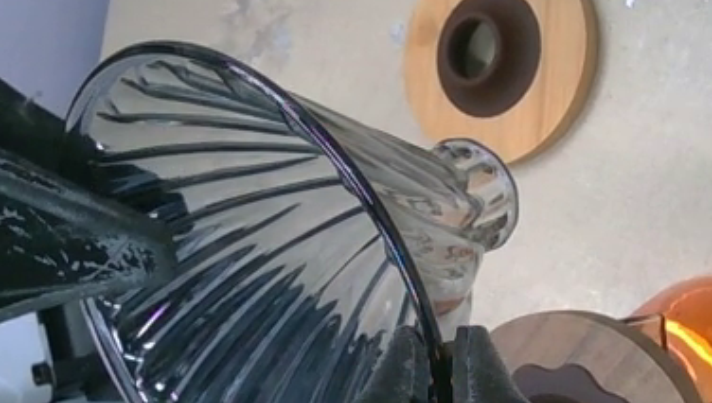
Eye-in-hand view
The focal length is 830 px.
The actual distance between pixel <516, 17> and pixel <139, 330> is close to 11.4 in.
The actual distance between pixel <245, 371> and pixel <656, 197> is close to 10.0 in.
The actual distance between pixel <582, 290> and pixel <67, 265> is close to 11.3 in.
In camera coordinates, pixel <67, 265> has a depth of 7.3 in.
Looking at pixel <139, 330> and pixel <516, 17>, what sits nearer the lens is pixel <139, 330>.
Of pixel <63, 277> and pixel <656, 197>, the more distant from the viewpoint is pixel <656, 197>.
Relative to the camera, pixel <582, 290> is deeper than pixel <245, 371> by 8.3 in.
